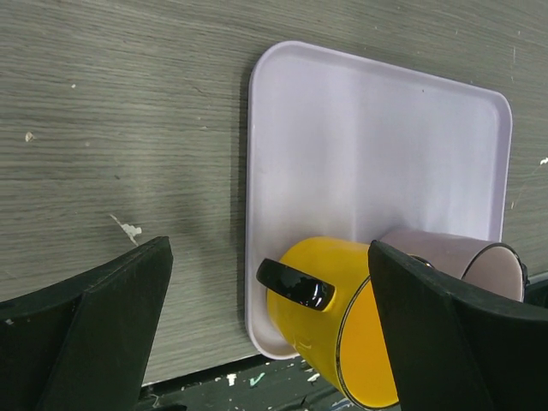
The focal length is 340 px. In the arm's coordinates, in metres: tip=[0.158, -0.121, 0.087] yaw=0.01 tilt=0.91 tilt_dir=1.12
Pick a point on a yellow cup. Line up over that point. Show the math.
Yellow cup: pixel (320, 300)
Where the gripper would land: (209, 222)
Error right in the image ~ 0.029 m
Error up in the image ~ -0.030 m
Image right, in the arm's axes = (cos(yaw), sin(yaw)) = (cos(0.01), sin(0.01)) = (1.000, 0.010)
Image up, in the arm's axes = (-sin(yaw), cos(yaw)) = (-0.010, 1.000)
Move = error right * image right + error up * image up = 0.029 * (1.000, 0.010) + (-0.030) * (-0.010, 1.000) = (0.029, -0.030) m
New position = tip + move = (0.158, -0.121) + (0.029, -0.030) = (0.187, -0.151) m
Length of the move = sqrt(0.029**2 + (-0.030)**2) = 0.042 m
Lined up already (within 0.02 m)? 0.042 >= 0.02, so no
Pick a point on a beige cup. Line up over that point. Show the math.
Beige cup: pixel (490, 265)
Where the gripper would land: (209, 222)
Error right in the image ~ 0.197 m
Error up in the image ~ -0.036 m
Image right, in the arm's axes = (cos(yaw), sin(yaw)) = (cos(0.01), sin(0.01)) = (1.000, 0.010)
Image up, in the arm's axes = (-sin(yaw), cos(yaw)) = (-0.010, 1.000)
Move = error right * image right + error up * image up = 0.197 * (1.000, 0.010) + (-0.036) * (-0.010, 1.000) = (0.197, -0.034) m
New position = tip + move = (0.158, -0.121) + (0.197, -0.034) = (0.355, -0.155) m
Length of the move = sqrt(0.197**2 + (-0.034)**2) = 0.200 m
Lined up already (within 0.02 m)? 0.200 >= 0.02, so no
